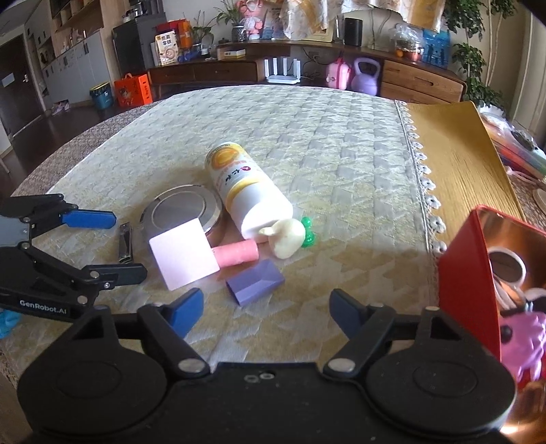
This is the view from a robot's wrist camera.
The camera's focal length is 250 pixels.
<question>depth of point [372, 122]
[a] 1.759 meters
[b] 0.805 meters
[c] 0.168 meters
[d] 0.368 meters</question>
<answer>d</answer>
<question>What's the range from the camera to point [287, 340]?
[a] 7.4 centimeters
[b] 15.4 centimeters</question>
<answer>b</answer>
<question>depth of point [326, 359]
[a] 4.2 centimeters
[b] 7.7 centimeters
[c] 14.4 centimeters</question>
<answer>c</answer>
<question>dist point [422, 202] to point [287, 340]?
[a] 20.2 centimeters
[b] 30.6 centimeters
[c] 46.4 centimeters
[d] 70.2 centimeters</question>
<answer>a</answer>
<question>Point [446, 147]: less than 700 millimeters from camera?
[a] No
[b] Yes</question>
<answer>b</answer>
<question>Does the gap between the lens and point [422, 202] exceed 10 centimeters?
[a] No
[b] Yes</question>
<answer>b</answer>
